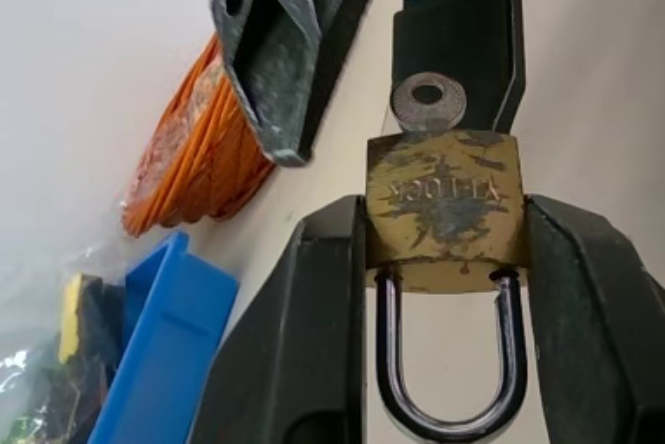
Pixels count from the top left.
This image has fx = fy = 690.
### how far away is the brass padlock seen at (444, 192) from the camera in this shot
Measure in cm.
9.7

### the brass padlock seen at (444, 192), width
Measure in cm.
2.2

